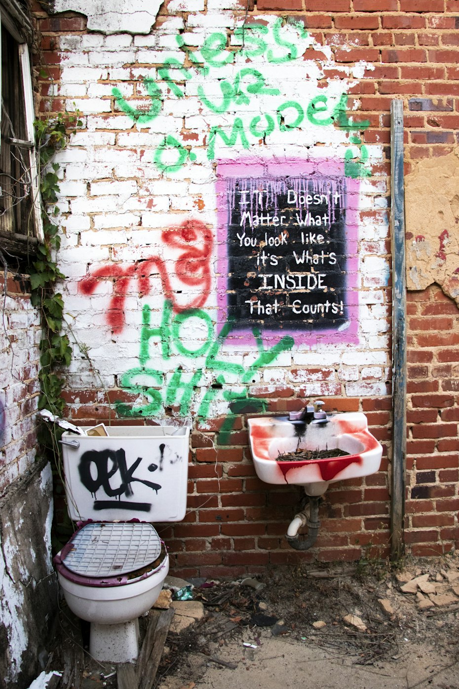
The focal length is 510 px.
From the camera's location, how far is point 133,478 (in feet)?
7.82

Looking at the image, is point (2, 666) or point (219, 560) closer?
point (2, 666)

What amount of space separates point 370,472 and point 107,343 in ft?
4.68

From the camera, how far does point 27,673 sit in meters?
1.95

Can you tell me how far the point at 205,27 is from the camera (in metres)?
2.54

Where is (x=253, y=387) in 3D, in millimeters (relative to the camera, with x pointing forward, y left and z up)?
(2668, -128, -226)

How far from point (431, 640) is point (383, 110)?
2565 mm

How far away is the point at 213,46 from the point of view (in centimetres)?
255

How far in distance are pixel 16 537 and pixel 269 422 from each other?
4.13ft

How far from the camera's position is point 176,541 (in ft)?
8.79

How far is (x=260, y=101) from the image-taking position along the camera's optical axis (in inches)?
102

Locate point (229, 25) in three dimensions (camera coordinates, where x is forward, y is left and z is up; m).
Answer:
(2.54, 0.00, 1.62)

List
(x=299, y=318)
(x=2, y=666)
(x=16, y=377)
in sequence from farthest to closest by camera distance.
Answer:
(x=299, y=318)
(x=16, y=377)
(x=2, y=666)

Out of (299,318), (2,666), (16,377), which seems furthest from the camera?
(299,318)

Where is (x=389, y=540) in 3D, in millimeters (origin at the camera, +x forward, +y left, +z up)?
(2751, -856, -1051)

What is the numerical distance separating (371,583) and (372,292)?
1506 mm

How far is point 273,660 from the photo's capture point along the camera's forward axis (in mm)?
2207

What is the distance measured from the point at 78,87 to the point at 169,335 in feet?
4.39

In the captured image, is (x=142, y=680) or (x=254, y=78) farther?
(x=254, y=78)

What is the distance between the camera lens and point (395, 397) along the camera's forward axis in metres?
2.69

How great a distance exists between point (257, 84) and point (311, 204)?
26.4 inches

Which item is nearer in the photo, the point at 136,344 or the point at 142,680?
the point at 142,680

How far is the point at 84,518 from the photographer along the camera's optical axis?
242 cm
